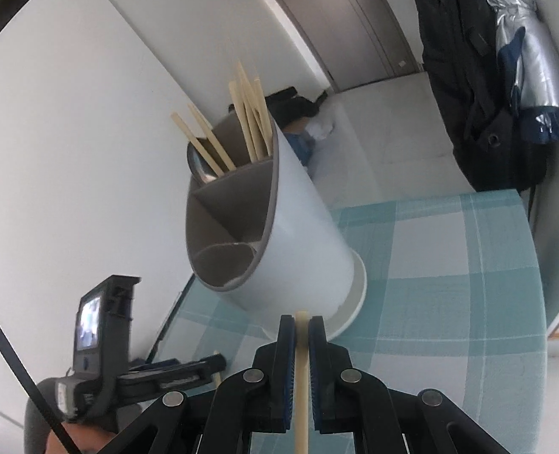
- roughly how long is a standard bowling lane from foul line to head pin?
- It's 60 feet, about 18.3 metres.
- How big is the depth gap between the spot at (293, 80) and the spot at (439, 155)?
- 1001 mm
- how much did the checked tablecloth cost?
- Can't tell, nothing in the photo shows its price.
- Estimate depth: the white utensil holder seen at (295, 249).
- 152 mm
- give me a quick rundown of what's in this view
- A white container with a grey inside and a few wooden sticks poking out of it stands on a blue-green and white checked tablecloth. A black gripper is at the bottom with a light wooden stick at its centre, and a hand-held black device with a small screen is at the left. Dark fabric hangs at the upper right, next to something shiny and silver.
